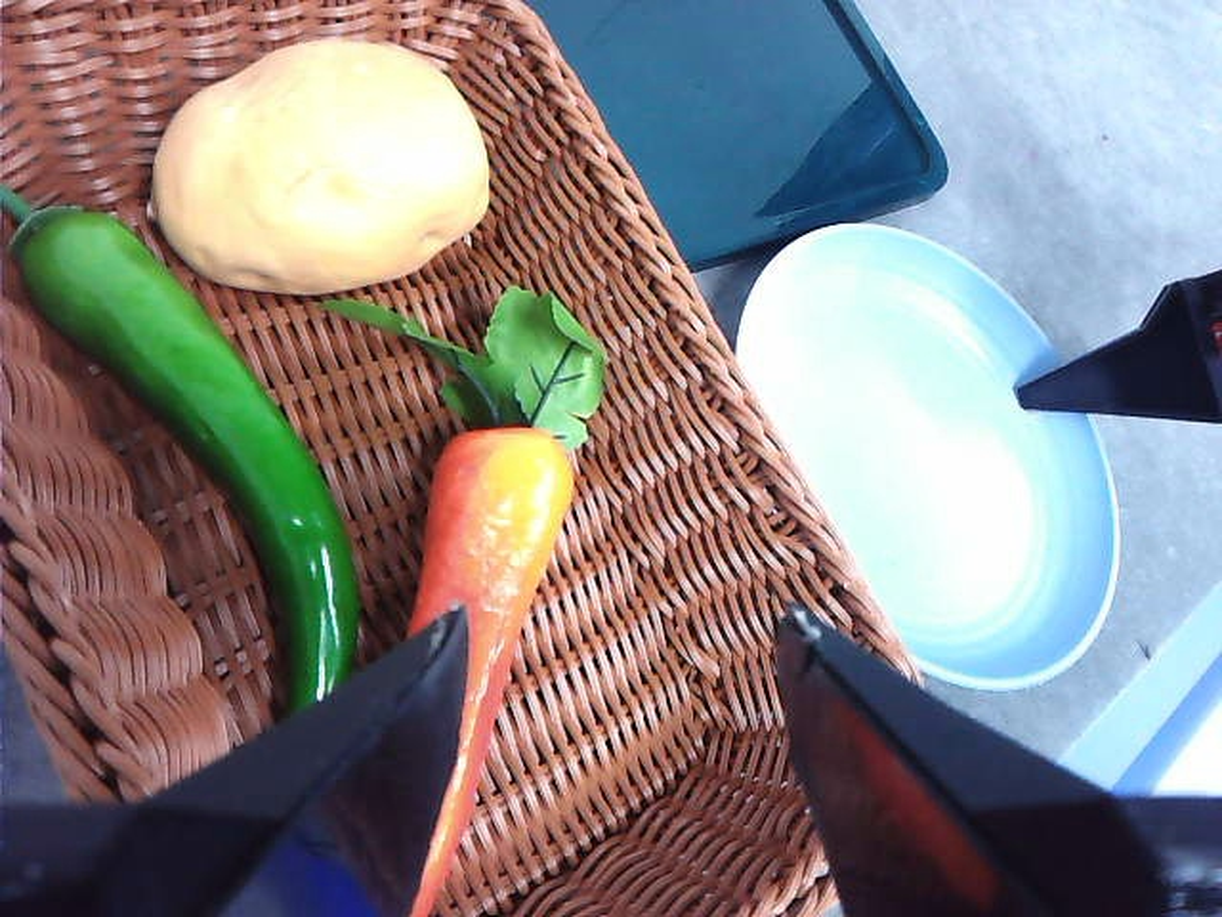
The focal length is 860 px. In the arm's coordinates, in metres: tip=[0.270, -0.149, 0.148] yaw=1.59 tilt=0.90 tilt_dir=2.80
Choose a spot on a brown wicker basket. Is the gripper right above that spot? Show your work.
Brown wicker basket: at (117, 526)
Going straight down, the gripper lands at: (433, 753)
Offset right in the picture ≈ -0.085 m
Offset up in the picture ≈ 0.044 m
Picture right, in the arm's axes = (cos(yaw), sin(yaw)) = (cos(1.59), sin(1.59)) = (-0.019, 1.000)
Picture up, in the arm's axes = (-sin(yaw), cos(yaw)) = (-1.000, -0.019)
Move = offset right × picture right + offset up × picture up = -0.085 × (-0.019, 1.000) + 0.044 × (-1.000, -0.019) = (-0.042, -0.086) m
New position = tip + move = (0.270, -0.149) + (-0.042, -0.086) = (0.228, -0.235) m
Distance to move = √((-0.042)² + (-0.086)²) = 0.096 m
Lined up (within 0.02 m)? 0.096 ≥ 0.02, so no
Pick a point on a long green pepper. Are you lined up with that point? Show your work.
Long green pepper: at (96, 281)
Going straight down, the gripper lands at: (433, 753)
Offset right in the picture ≈ -0.103 m
Offset up in the picture ≈ 0.102 m
Picture right, in the arm's axes = (cos(yaw), sin(yaw)) = (cos(1.59), sin(1.59)) = (-0.019, 1.000)
Picture up, in the arm's axes = (-sin(yaw), cos(yaw)) = (-1.000, -0.019)
Move = offset right × picture right + offset up × picture up = -0.103 × (-0.019, 1.000) + 0.102 × (-1.000, -0.019) = (-0.100, -0.105) m
New position = tip + move = (0.270, -0.149) + (-0.100, -0.105) = (0.170, -0.254) m
Distance to move = √((-0.100)² + (-0.105)²) = 0.145 m
Lined up (within 0.02 m)? 0.145 ≥ 0.02, so no
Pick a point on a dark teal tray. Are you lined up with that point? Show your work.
Dark teal tray: at (766, 123)
Going straight down, the gripper lands at: (433, 753)
Offset right in the picture ≈ 0.132 m
Offset up in the picture ≈ 0.294 m
Picture right, in the arm's axes = (cos(yaw), sin(yaw)) = (cos(1.59), sin(1.59)) = (-0.019, 1.000)
Picture up, in the arm's axes = (-sin(yaw), cos(yaw)) = (-1.000, -0.019)
Move = offset right × picture right + offset up × picture up = 0.132 × (-0.019, 1.000) + 0.294 × (-1.000, -0.019) = (-0.297, 0.126) m
New position = tip + move = (0.270, -0.149) + (-0.297, 0.126) = (-0.027, -0.023) m
Distance to move = √((-0.297)² + 0.126²) = 0.323 m
Lined up (within 0.02 m)? 0.323 ≥ 0.02, so no
